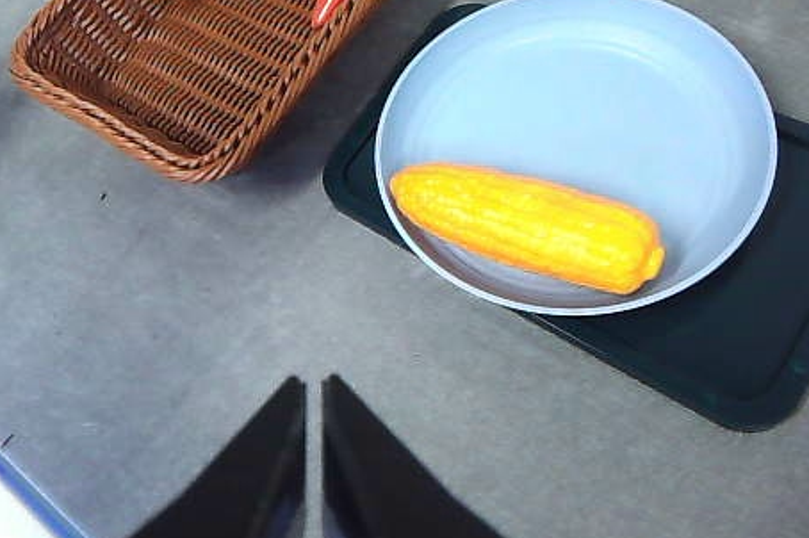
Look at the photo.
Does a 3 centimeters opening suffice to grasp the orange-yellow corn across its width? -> No.
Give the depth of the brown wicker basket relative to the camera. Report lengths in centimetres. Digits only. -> 53.8
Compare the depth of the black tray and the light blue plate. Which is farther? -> light blue plate
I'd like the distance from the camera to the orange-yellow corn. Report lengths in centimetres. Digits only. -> 38.4
